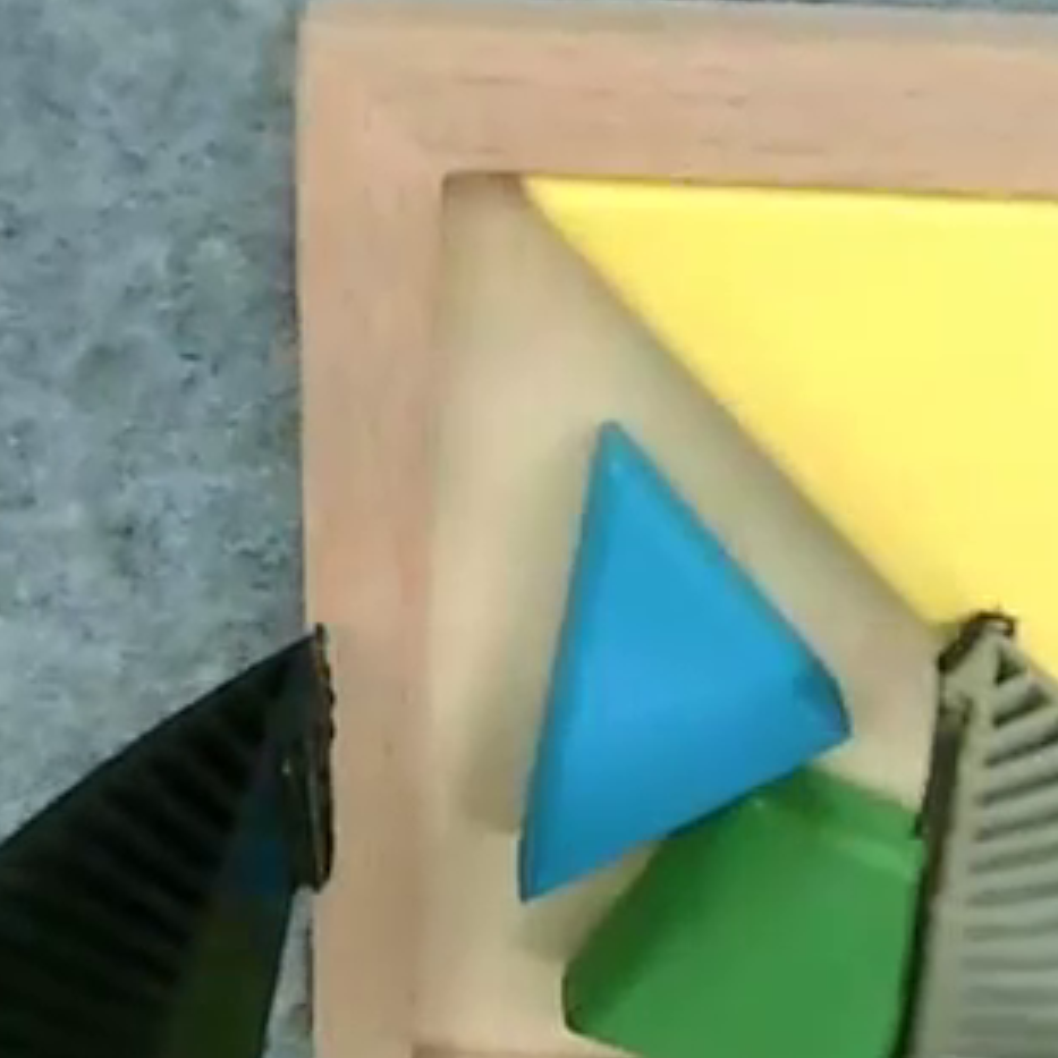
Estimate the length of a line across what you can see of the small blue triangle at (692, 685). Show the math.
True span ≈ 2.4 cm
Endpoints: (554, 658), (845, 715)
Span in the image = √((845 - 554)² + (715 - 658)²) = 297 px
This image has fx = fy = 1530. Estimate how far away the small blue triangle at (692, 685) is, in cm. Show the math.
Distance = focal length × true span / span in the image = 1530 × 2.4 / 297 = 12.4 cm
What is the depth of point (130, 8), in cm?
10.6
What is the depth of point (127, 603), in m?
0.13
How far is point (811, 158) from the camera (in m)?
0.10
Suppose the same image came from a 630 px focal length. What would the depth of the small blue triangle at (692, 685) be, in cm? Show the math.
Distance = focal length × true span / span in the image = 630 × 2.4 / 297 = 5.1 cm
